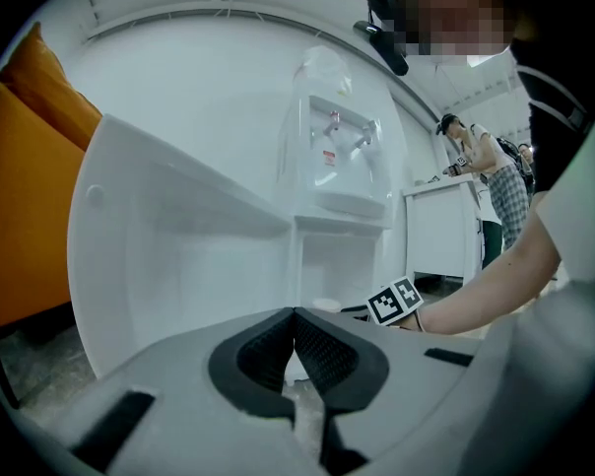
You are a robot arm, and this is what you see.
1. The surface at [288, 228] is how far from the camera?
Approximately 27.2 cm
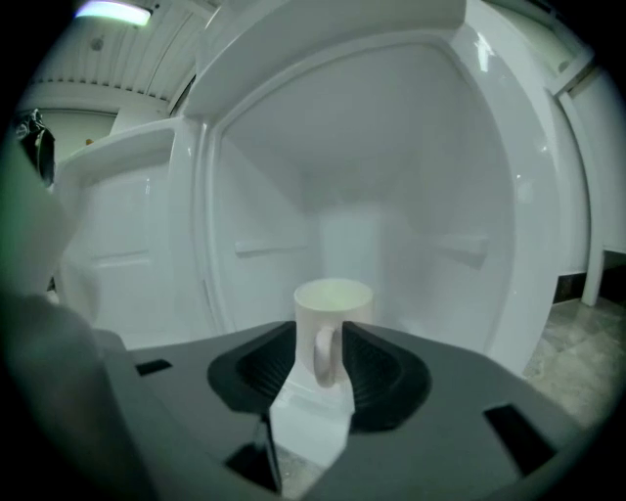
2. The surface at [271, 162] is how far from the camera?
Approximately 19.6 cm
